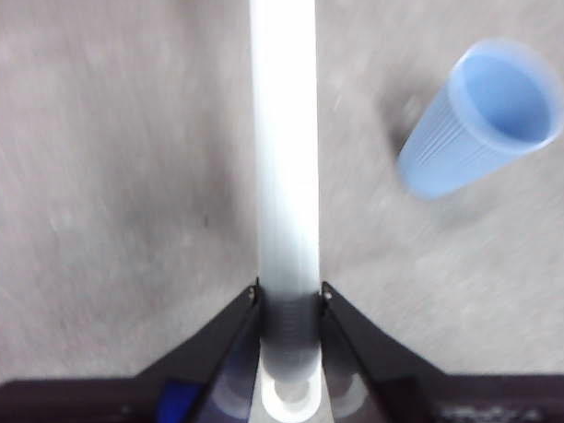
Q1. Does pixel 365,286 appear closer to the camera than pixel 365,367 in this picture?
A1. no

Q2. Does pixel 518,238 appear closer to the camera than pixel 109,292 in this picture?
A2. no

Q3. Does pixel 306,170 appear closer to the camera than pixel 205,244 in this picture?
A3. yes

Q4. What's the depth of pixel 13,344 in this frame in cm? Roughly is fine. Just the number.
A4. 27

